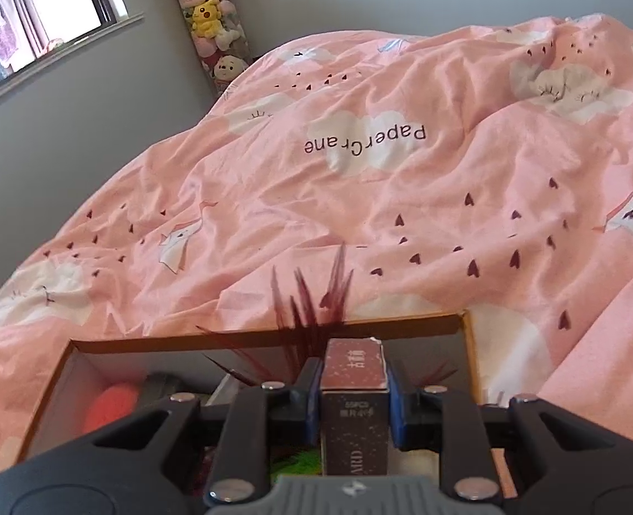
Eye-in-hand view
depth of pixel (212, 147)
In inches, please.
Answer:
28.4
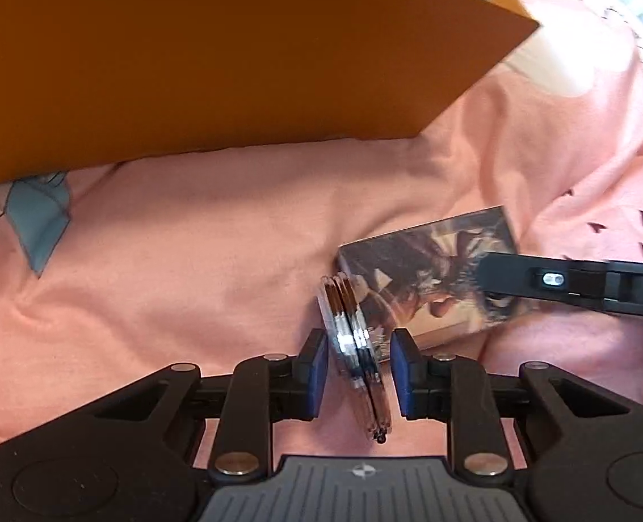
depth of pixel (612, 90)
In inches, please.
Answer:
9.9
